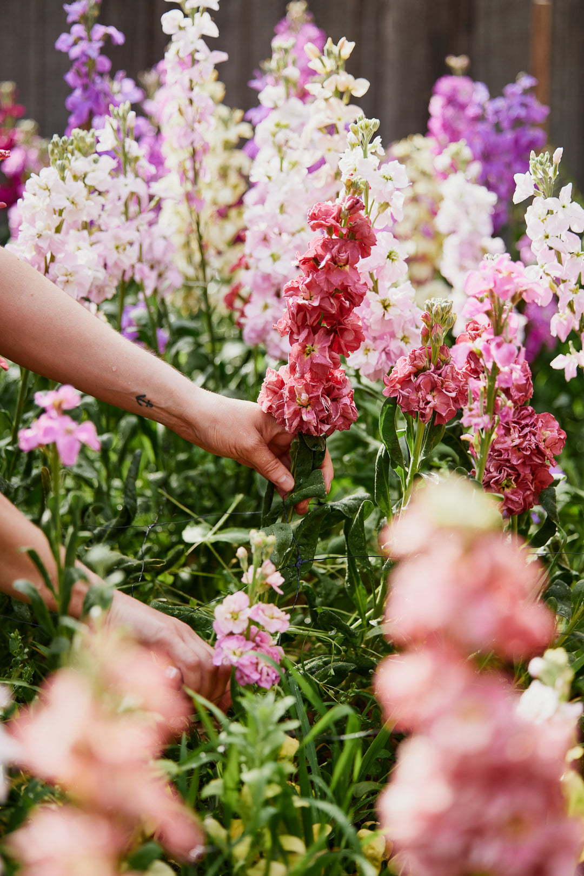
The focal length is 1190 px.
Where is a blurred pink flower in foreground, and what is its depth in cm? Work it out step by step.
Pixel: (112, 740)
Opposite edges: (75, 668), (184, 860)
Size in pixels = √((184 − 75)² + (860 − 668)²) = 221 px
Actual size ≈ 16.8 cm
Distance from the camera = focal length × actual size / size in pixels = 1190 × 16.8 / 221 = 90.5 cm
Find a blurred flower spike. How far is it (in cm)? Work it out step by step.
Pixel: (251, 618)
Opposite edges: (248, 683), (258, 532)
Size in pixels = √((258 − 248)² + (683 − 532)²) = 151 px
Actual size ≈ 14.1 cm
Distance from the camera = focal length × actual size / size in pixels = 1190 × 14.1 / 151 = 111.1 cm
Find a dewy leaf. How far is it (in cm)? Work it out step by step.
Pixel: (390, 433)
Opposite edges: (385, 399), (396, 468)
Size in pixels = √((396 − 385)² + (468 − 399)²) = 70 px
Actual size ≈ 7.4 cm
Distance from the camera = focal length × actual size / size in pixels = 1190 × 7.4 / 70 = 125.8 cm
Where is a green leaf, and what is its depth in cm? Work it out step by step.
Pixel: (126, 504)
Opposite edges: (110, 539), (141, 450)
Size in pixels = √((141 − 110)² + (539 − 450)²) = 94 px
Actual size ≈ 11.9 cm
Distance from the camera = focal length × actual size / size in pixels = 1190 × 11.9 / 94 = 150.6 cm
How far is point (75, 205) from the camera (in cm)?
150.1
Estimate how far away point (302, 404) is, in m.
1.261
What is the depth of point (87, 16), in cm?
185.4
